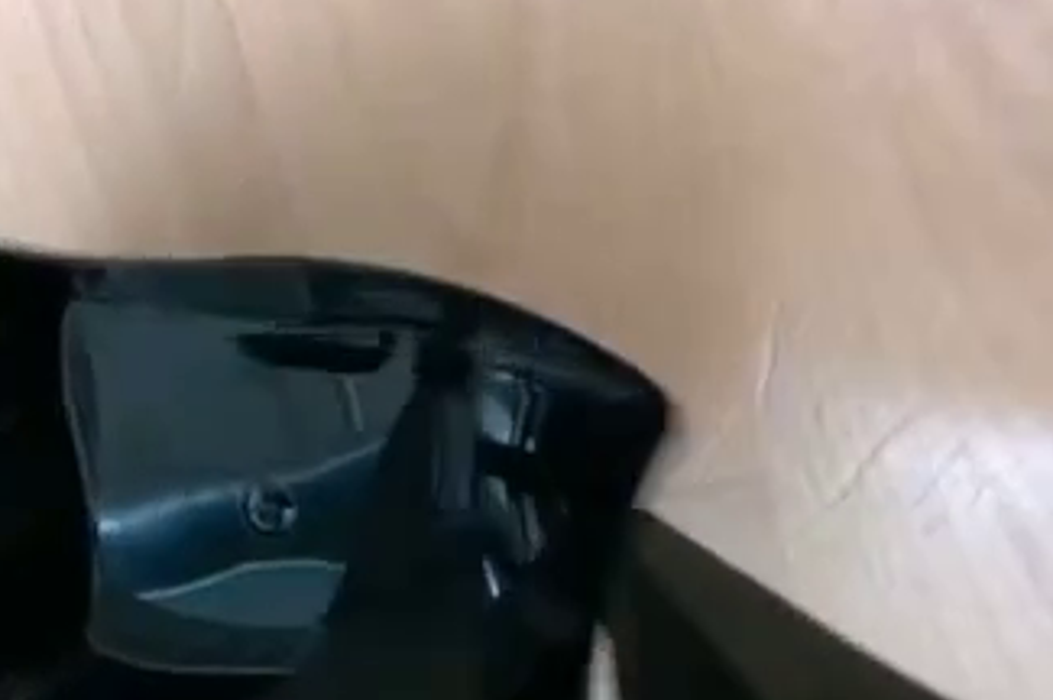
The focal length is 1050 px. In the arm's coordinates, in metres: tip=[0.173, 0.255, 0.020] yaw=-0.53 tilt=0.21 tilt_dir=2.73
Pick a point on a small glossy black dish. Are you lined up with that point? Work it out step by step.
Small glossy black dish: at (173, 497)
Where the gripper would land: (537, 550)
Gap right in the image ≈ -0.043 m
Gap up in the image ≈ -0.001 m
Image right, in the arm's axes = (cos(yaw), sin(yaw)) = (cos(-0.53), sin(-0.53)) = (0.863, -0.506)
Image up, in the arm's axes = (-sin(yaw), cos(yaw)) = (0.506, 0.863)
Move = gap right × image right + gap up × image up = -0.043 × (0.863, -0.506) + (-0.001) × (0.506, 0.863) = (-0.038, 0.021) m
Goal = tip + move = (0.173, 0.255) + (-0.038, 0.021) = (0.135, 0.276) m
Distance to move = √((-0.038)² + 0.021²) = 0.043 m
Lined up (within 0.02 m)? 0.043 ≥ 0.02, so no
